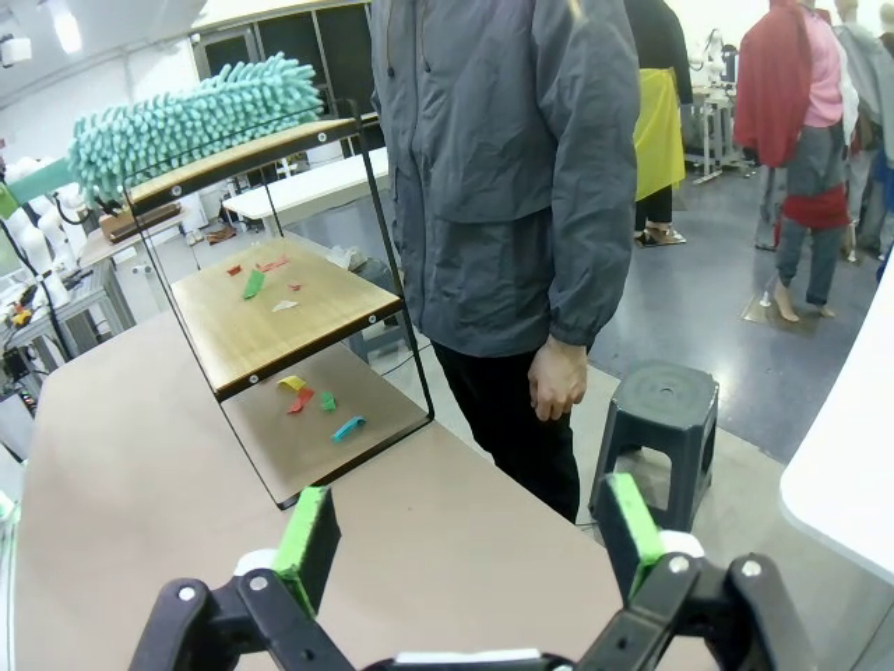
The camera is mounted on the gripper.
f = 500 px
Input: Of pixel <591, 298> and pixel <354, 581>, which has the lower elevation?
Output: pixel <354, 581>
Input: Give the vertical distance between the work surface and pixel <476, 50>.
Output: 15.2 inches
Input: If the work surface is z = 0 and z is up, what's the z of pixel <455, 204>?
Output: 8.2 inches
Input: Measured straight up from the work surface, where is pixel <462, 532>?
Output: 0.0 inches
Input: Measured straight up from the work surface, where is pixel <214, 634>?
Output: 11.5 inches
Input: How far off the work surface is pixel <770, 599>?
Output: 11.3 inches
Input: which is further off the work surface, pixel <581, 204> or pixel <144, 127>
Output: pixel <144, 127>
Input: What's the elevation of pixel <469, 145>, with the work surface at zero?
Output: 10.9 inches
